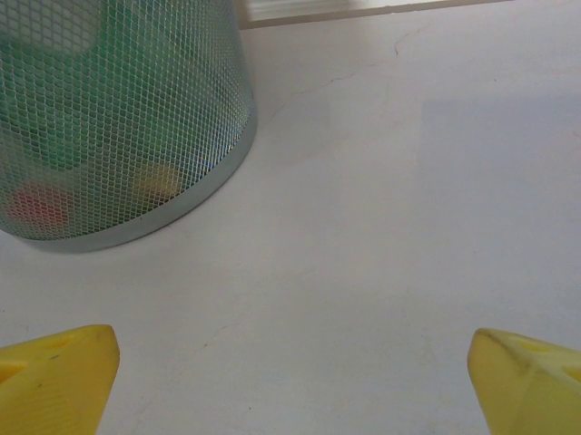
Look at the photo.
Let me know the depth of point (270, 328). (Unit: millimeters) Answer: 172
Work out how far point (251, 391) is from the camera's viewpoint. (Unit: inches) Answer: 6.1
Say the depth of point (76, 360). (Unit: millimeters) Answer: 78
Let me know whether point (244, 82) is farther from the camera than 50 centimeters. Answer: no
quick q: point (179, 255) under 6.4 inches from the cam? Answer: no
